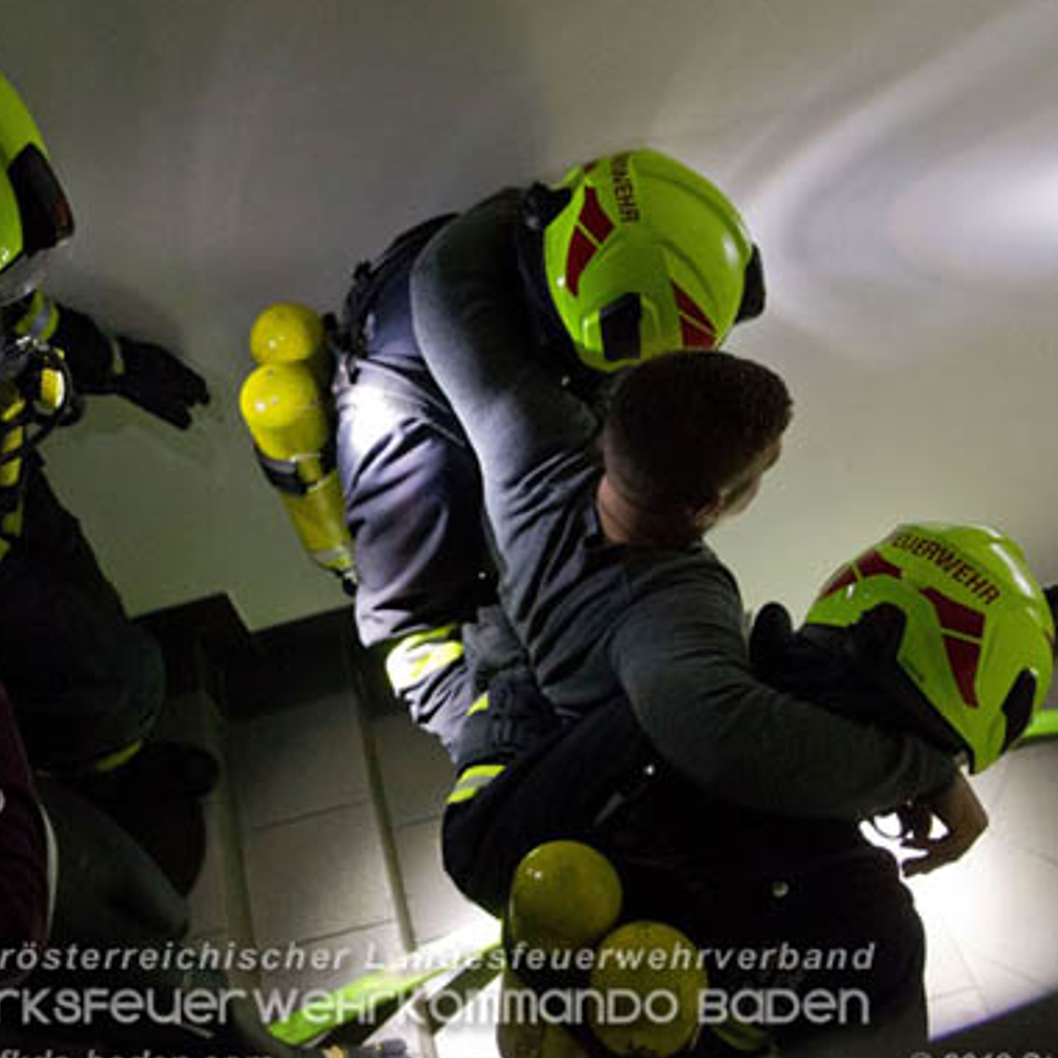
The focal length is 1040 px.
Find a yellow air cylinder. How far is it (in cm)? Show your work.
Location: (296, 432)
Endpoints: (271, 307), (343, 580)
Size in pixels = sqrt((343 - 271)^2 + (580 - 307)^2) = 282 px
Physical size ≈ 38.5 cm
Distance from the camera = focal length * physical size / size in pixels = 1040 * 38.5 / 282 = 142.0 cm
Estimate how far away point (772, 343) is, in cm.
153.5
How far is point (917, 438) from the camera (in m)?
1.717
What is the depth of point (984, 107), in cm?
125.9
